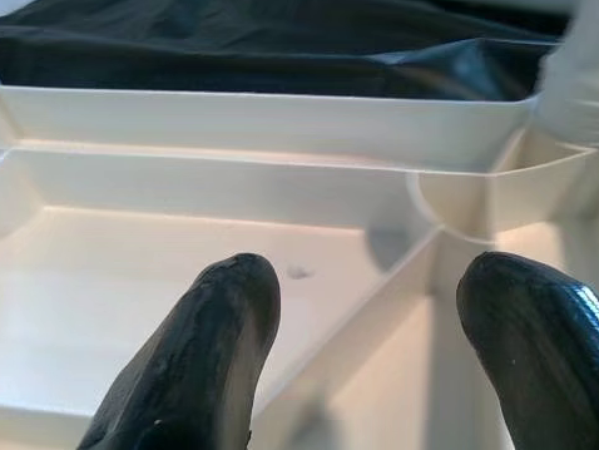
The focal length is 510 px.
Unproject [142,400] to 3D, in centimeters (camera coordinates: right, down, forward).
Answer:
(-1.9, 2.1, 6.0)

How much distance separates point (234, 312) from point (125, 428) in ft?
0.078

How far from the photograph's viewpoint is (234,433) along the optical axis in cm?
6.9

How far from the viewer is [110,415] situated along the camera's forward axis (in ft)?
0.205

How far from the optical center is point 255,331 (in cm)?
8.5

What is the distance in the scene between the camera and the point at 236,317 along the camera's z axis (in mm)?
76

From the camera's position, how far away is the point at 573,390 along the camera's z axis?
6.0 centimetres

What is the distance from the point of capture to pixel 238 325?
2.97 inches

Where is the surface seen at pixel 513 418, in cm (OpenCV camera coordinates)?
(3.4, 3.1, 7.8)

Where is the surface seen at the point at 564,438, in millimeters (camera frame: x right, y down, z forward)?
(34, 27, 61)

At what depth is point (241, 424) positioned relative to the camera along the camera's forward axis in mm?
74

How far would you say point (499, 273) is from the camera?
8.7 cm

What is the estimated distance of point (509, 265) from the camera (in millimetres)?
87

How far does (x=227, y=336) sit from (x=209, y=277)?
0.74 inches
